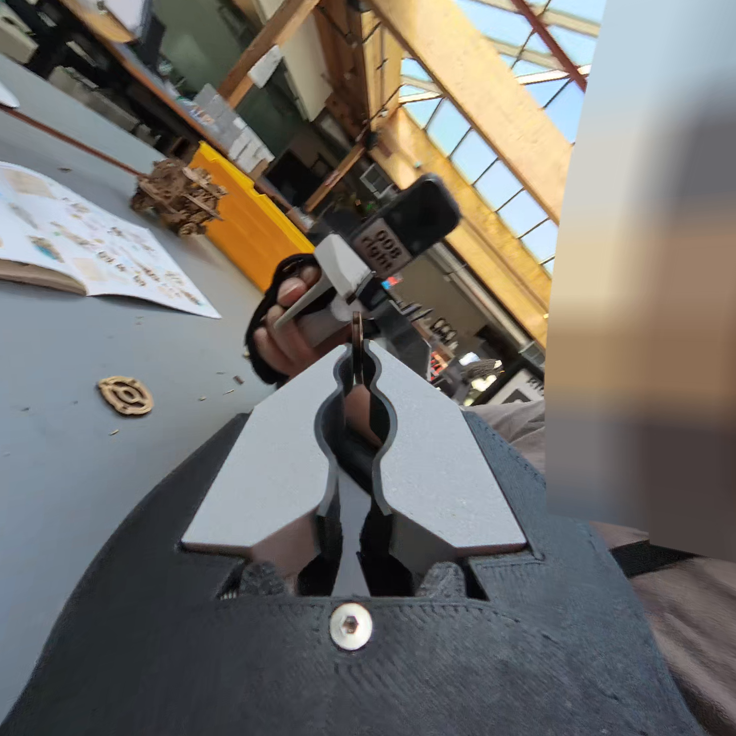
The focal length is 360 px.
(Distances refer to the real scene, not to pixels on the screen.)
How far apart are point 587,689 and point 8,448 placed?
201mm

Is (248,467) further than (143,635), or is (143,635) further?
(248,467)

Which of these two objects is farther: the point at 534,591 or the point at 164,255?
the point at 164,255

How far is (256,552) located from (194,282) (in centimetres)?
41.8

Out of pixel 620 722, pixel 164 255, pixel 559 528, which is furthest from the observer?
pixel 164 255

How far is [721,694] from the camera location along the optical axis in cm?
16.0

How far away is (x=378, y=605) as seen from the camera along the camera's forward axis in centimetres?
5.1

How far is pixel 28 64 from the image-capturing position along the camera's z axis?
70.17 inches

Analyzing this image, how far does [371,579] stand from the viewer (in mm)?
265

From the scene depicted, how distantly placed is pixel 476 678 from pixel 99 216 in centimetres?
43.9

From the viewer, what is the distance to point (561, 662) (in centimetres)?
4.6

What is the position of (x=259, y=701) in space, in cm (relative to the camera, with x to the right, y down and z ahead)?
(-1.3, 4.0, 4.2)

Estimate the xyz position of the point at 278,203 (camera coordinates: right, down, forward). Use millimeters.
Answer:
(-1114, -2003, 4417)

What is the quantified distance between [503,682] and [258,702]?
0.030 m

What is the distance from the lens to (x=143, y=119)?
2.962 m

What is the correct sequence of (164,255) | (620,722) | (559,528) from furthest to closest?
(164,255)
(559,528)
(620,722)

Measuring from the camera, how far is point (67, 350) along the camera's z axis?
7.97 inches

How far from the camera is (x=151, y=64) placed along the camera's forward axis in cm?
289.7

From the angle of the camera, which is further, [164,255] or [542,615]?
[164,255]

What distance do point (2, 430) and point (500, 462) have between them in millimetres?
194

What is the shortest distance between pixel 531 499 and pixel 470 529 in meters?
0.015

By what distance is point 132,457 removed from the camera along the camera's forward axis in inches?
7.25

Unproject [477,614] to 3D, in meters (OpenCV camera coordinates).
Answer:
(0.015, 0.035, 0.051)
